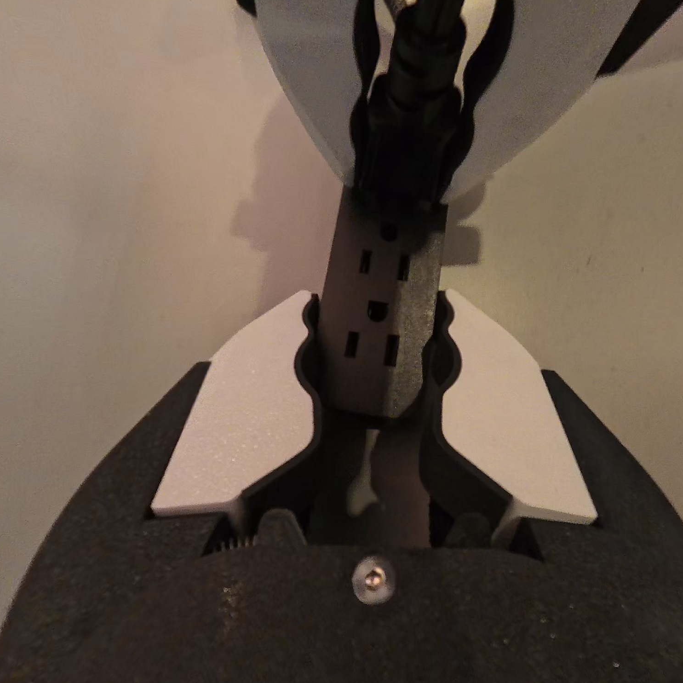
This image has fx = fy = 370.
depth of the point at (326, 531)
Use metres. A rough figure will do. about 0.13 metres
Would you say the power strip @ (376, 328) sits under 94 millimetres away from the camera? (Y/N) N
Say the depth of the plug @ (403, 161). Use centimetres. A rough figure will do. about 10 centimetres
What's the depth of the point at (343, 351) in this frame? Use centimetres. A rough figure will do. about 12 centimetres
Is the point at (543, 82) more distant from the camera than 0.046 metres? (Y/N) Y
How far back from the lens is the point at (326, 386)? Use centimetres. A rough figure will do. about 12 centimetres
